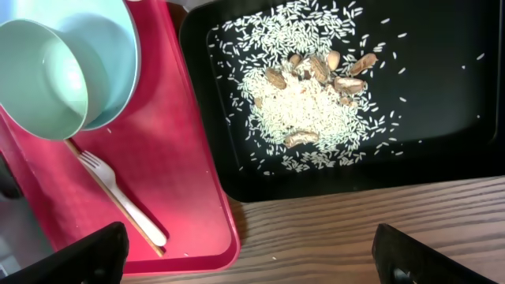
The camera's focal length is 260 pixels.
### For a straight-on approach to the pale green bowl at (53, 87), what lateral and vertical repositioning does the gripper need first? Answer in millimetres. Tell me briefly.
240 millimetres to the left and 3 millimetres up.

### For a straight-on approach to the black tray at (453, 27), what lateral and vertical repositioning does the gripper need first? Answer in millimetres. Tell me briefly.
169 millimetres to the right and 70 millimetres up.

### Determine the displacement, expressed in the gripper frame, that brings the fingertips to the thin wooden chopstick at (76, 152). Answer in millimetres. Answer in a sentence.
Move the gripper 226 millimetres to the left, 78 millimetres down and 219 millimetres forward.

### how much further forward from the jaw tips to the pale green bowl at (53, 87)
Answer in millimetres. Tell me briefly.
232 millimetres.

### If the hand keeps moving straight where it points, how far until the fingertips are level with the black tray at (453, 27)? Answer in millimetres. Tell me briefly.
Around 162 millimetres to go.

